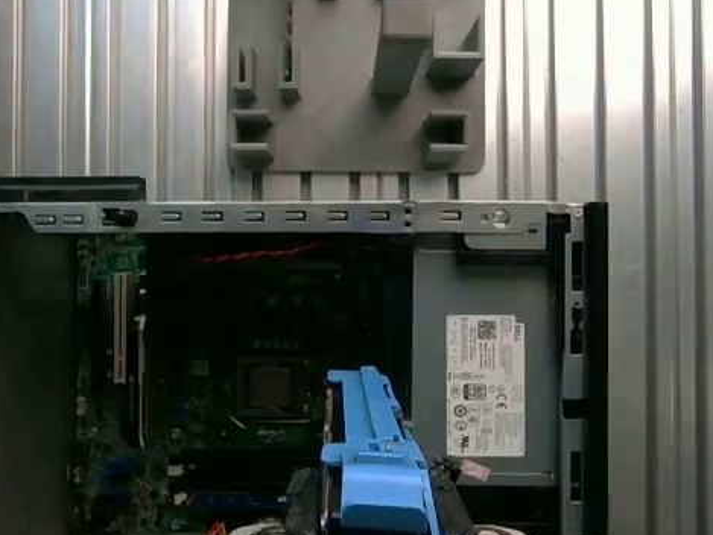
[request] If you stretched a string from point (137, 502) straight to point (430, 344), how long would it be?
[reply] 289 millimetres
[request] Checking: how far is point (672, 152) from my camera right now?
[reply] 486 millimetres
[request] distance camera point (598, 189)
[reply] 486 millimetres
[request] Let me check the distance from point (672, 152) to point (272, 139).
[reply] 320 millimetres
